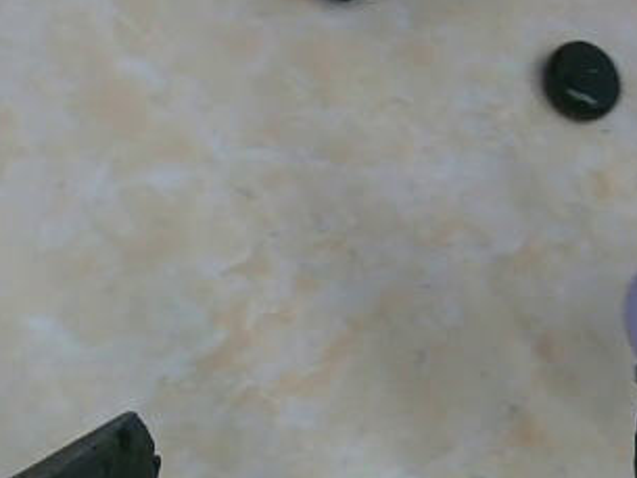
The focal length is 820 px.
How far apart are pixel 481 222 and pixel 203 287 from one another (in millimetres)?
152

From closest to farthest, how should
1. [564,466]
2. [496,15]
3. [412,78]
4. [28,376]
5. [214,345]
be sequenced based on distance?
[28,376]
[214,345]
[564,466]
[412,78]
[496,15]

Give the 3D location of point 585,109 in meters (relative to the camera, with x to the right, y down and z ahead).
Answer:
(0.154, -0.074, 0.468)

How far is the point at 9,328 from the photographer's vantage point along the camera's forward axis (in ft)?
1.118

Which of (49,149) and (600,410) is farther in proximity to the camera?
(600,410)

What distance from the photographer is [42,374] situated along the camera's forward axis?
1.106ft

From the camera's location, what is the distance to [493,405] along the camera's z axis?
389mm

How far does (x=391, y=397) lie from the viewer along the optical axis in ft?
1.232

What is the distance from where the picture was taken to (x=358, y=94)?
44.0 cm

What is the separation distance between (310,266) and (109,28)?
0.149m

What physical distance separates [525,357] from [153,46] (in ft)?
0.784

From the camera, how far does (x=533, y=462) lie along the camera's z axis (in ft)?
1.255

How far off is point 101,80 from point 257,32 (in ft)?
0.281

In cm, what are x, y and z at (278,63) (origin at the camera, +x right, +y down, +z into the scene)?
(-1.9, -8.9, 43.3)

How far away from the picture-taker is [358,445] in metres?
0.361

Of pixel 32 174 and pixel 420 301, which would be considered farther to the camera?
pixel 420 301

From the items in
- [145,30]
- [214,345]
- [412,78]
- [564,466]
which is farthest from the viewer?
[412,78]

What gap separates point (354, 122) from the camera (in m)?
0.433

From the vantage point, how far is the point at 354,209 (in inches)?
16.19

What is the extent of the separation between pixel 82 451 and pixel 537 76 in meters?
0.417

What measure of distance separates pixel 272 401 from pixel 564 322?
0.165 metres

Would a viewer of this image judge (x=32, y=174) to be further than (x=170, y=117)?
No

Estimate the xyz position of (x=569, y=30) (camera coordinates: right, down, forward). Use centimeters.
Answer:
(15.5, -12.8, 50.8)
